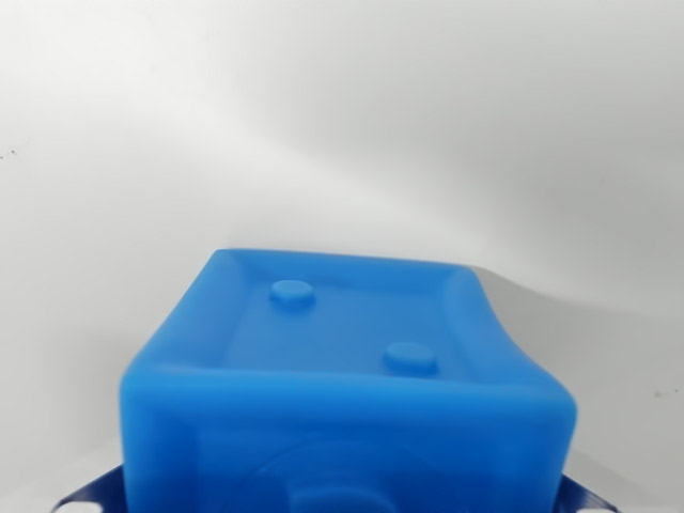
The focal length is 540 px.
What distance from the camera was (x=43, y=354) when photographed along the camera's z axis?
0.120 meters

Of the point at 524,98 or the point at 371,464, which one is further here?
the point at 524,98

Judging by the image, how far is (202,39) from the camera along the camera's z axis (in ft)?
0.334

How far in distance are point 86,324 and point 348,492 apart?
3.00 inches

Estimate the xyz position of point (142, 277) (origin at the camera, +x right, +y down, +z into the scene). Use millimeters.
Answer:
(-44, 4, 115)

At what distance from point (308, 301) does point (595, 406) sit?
0.249ft

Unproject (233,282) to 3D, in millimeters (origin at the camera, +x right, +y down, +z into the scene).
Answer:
(-20, 4, 95)

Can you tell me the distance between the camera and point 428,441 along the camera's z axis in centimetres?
6.8

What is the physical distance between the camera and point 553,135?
0.351ft

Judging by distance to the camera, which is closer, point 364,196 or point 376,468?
point 376,468

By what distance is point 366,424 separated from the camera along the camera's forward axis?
0.221 ft

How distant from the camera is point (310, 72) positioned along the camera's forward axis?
0.340 feet

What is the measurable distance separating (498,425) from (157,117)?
83mm

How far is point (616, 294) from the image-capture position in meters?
0.117

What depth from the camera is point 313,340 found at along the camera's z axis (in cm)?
7.9

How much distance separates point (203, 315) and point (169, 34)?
0.055 m

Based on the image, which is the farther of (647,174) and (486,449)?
(647,174)

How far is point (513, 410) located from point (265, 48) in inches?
3.03

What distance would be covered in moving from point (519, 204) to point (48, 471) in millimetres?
123

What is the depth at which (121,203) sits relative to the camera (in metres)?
0.110

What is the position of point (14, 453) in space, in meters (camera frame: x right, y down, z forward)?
(-0.078, 0.046, 0.127)
